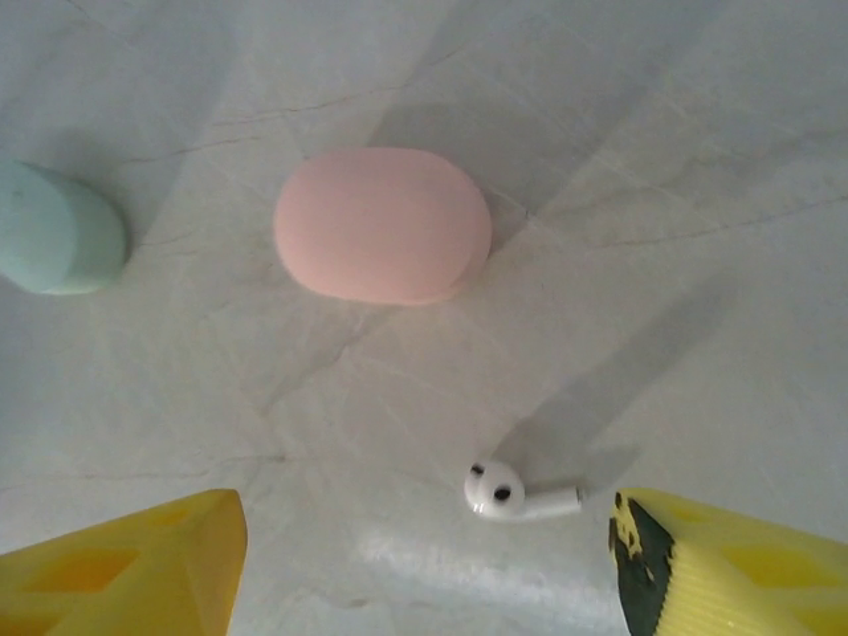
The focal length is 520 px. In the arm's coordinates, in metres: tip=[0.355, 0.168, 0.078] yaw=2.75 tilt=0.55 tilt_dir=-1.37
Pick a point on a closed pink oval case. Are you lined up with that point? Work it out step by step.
Closed pink oval case: at (382, 223)
Where the gripper would land: (496, 437)
Error right in the picture ≈ -0.024 m
Error up in the picture ≈ 0.060 m
Picture right, in the arm's axes = (cos(yaw), sin(yaw)) = (cos(2.75), sin(2.75)) = (-0.924, 0.382)
Picture up, in the arm's axes = (-sin(yaw), cos(yaw)) = (-0.382, -0.924)
Move = error right * picture right + error up * picture up = -0.024 * (-0.924, 0.382) + 0.060 * (-0.382, -0.924) = (-0.001, -0.065) m
Target = tip + move = (0.355, 0.168) + (-0.001, -0.065) = (0.354, 0.103) m
Distance to move = sqrt((-0.001)^2 + (-0.065)^2) = 0.065 m
Lined up (within 0.02 m)? 0.065 >= 0.02, so no
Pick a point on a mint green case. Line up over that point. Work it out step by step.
Mint green case: at (53, 229)
Where the gripper would land: (496, 437)
Error right in the picture ≈ -0.147 m
Error up in the picture ≈ 0.067 m
Picture right, in the arm's axes = (cos(yaw), sin(yaw)) = (cos(2.75), sin(2.75)) = (-0.924, 0.382)
Picture up, in the arm's axes = (-sin(yaw), cos(yaw)) = (-0.382, -0.924)
Move = error right * picture right + error up * picture up = -0.147 * (-0.924, 0.382) + 0.067 * (-0.382, -0.924) = (0.110, -0.118) m
Target = tip + move = (0.355, 0.168) + (0.110, -0.118) = (0.465, 0.050) m
Distance to move = sqrt(0.110^2 + (-0.118)^2) = 0.161 m
Already lined up (within 0.02 m)? 0.161 >= 0.02, so no
